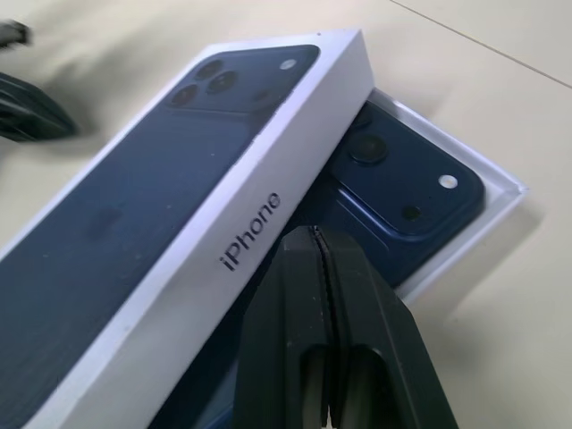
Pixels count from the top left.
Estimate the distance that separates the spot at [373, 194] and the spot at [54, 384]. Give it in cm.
10.8

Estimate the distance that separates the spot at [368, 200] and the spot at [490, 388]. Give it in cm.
7.2

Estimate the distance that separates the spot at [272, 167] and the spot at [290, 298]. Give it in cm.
5.1

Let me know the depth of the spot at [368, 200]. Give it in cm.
12.4

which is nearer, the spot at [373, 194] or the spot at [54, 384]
spot at [54, 384]

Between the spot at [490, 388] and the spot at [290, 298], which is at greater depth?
spot at [490, 388]

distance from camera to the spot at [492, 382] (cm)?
11.3

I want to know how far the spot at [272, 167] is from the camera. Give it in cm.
10.6

